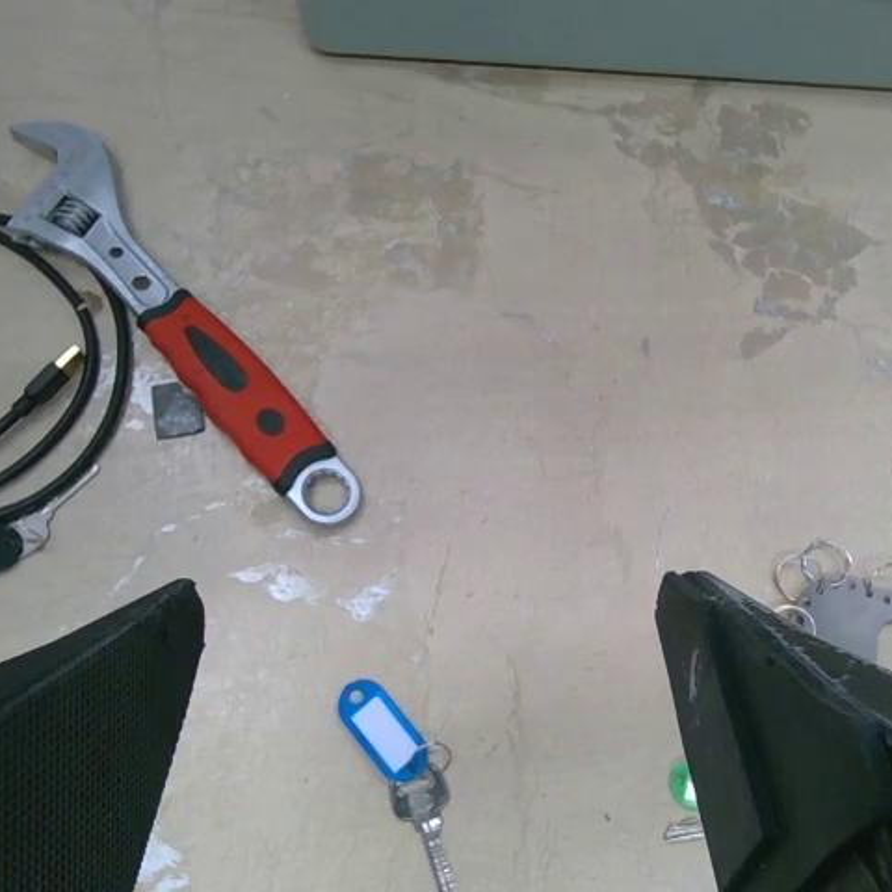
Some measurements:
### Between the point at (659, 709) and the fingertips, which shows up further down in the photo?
the point at (659, 709)

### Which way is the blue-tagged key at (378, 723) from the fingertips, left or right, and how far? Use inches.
left 1.5in

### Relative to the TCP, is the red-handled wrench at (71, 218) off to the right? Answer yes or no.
no

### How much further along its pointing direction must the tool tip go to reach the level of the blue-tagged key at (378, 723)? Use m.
0.062m

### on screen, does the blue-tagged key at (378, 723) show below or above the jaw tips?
below

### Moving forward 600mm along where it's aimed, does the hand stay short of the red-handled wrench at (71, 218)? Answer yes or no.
no

